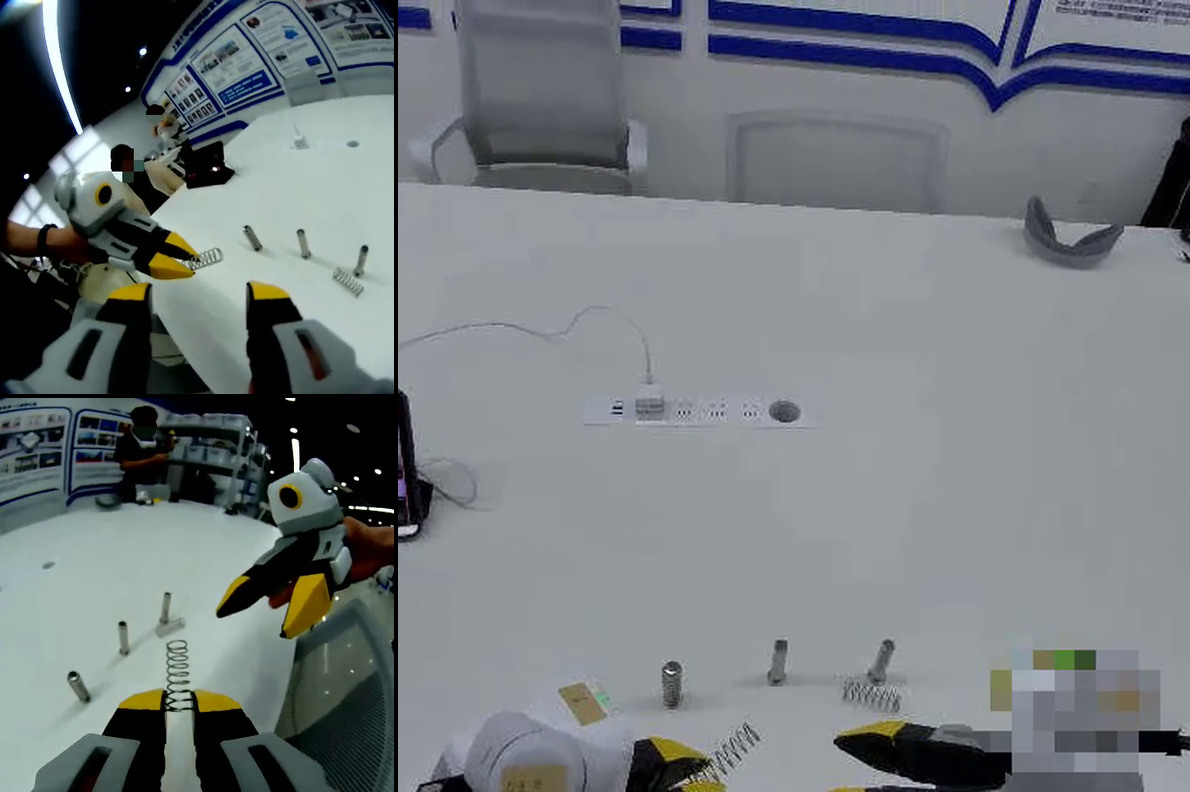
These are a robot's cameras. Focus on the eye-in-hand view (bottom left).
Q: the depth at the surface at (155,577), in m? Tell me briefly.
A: Approximately 0.44 meters.
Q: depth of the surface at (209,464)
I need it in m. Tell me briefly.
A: Estimated at 2.02 meters.
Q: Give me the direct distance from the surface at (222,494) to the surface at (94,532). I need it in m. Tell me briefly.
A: Around 1.96 meters, point to point.
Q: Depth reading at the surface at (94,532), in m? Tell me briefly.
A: Maybe 0.62 meters.
